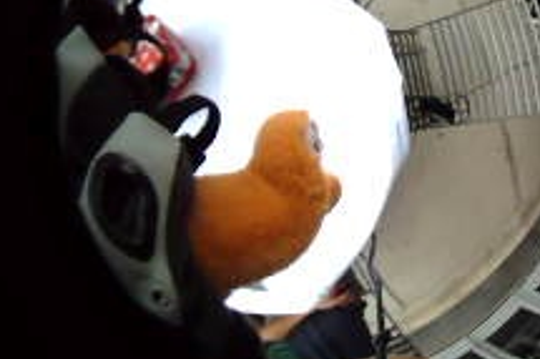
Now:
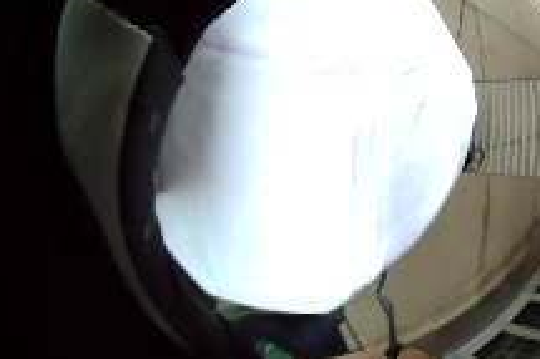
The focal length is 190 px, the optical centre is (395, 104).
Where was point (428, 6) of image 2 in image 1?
out of view
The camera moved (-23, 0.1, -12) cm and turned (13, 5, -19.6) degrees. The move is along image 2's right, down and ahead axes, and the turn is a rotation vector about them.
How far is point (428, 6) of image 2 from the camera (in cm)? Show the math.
Same point in image 1: out of view, so can't triangulate
Depth by eye ≈ 43.4 cm
